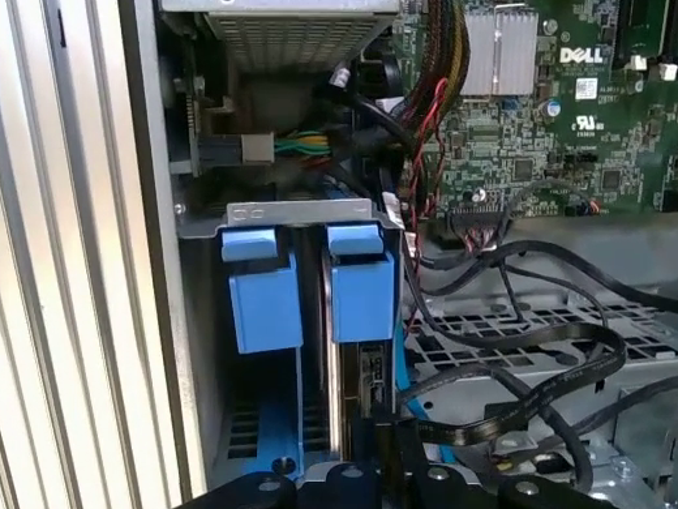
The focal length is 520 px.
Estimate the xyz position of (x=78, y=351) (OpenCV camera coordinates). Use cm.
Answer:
(-15.6, 5.8, 30.6)

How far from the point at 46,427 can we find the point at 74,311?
7.9cm

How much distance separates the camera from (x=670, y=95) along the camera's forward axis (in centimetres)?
31.2

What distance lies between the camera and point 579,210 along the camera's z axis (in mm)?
317

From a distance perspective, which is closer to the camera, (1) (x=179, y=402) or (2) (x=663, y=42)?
(1) (x=179, y=402)

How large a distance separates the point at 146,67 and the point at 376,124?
0.410 ft

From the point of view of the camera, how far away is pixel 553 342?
10.91 inches

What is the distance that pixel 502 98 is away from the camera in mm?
297

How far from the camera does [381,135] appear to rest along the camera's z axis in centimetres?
23.7

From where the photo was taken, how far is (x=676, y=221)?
0.345 metres

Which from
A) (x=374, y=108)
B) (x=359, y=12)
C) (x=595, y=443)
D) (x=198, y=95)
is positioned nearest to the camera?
(x=359, y=12)

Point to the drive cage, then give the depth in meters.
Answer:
(295, 215), 0.158 meters

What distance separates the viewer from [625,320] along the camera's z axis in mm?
309

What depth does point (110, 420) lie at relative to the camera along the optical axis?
317mm

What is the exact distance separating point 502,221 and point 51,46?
0.266 metres

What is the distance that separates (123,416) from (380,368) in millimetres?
213

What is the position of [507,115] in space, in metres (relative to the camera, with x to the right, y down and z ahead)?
(0.097, -0.080, 0.300)

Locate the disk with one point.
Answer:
(360, 353)

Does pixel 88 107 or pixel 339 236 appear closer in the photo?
pixel 339 236
